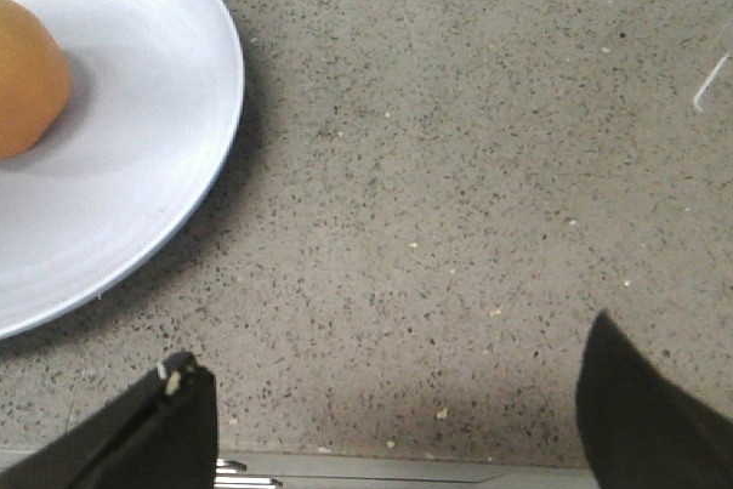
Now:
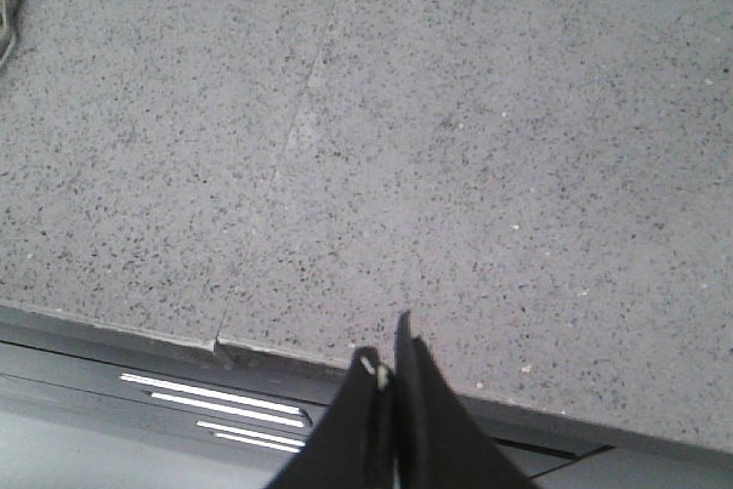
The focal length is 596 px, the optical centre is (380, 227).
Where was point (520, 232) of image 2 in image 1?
[419, 250]
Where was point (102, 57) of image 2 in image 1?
out of view
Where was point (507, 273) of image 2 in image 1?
[410, 301]
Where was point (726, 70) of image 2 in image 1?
[622, 35]
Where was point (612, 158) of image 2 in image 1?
[511, 150]
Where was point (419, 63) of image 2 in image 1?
[285, 66]
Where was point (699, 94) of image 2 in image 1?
[597, 64]
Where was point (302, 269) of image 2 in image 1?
[165, 335]
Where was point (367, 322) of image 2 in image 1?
[249, 388]
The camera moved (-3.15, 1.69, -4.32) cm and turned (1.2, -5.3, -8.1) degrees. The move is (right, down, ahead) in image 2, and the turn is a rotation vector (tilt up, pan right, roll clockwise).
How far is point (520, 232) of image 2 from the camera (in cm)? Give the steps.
In image 1: (419, 250)
Lens distortion: small
Without the rotation = (419, 250) rotated by (-1.2, 5.3, 8.1) degrees = (470, 272)
Disparity in x = 470 - 520 = -50 px
Pixels from centre = 470 - 380 = 90 px
Depth = (focal length · move right - pixels from centre · move ahead) / disparity = (596 · (-3.15) - 90 · (-4.32)) / (-50) = (-1877.4 - (-388.8)) / (-50) = -1488.6 / (-50) = 29.8 cm
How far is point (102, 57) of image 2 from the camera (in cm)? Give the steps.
In image 1: out of view, so can't triangulate
Depth by eye ≈ 35.2 cm
